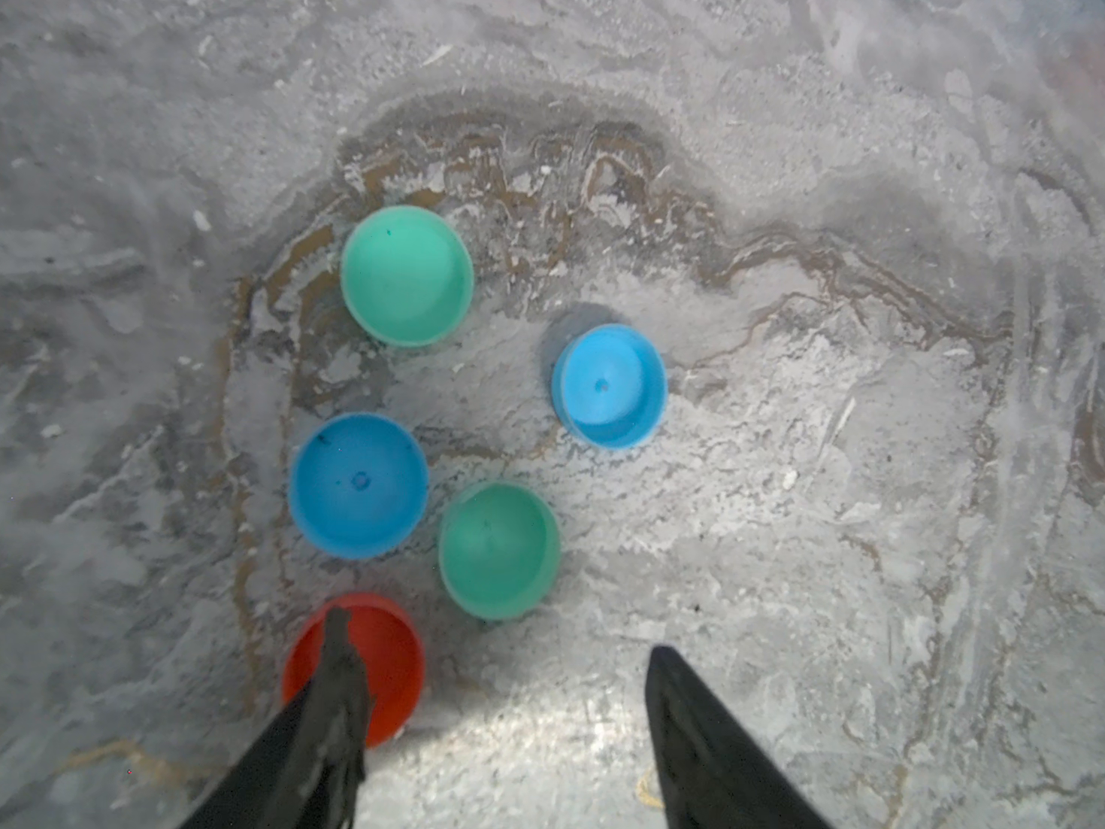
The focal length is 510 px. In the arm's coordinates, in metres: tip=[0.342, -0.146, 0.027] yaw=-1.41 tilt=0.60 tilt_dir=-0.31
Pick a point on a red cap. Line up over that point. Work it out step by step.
Red cap: pixel (401, 669)
Where the gripper would land: (483, 639)
Offset right in the image ≈ -0.019 m
Offset up in the image ≈ -0.002 m
Image right, in the arm's axes = (cos(yaw), sin(yaw)) = (cos(-1.41), sin(-1.41)) = (0.160, -0.987)
Image up, in the arm's axes = (-sin(yaw), cos(yaw)) = (0.987, 0.160)
Move = offset right × image right + offset up × image up = -0.019 × (0.160, -0.987) + (-0.002) × (0.987, 0.160) = (-0.005, 0.018) m
New position = tip + move = (0.342, -0.146) + (-0.005, 0.018) = (0.337, -0.128) m
Distance to move = √((-0.005)² + 0.018²) = 0.019 m
Lined up already (within 0.02 m)? 0.019 < 0.02, so yes
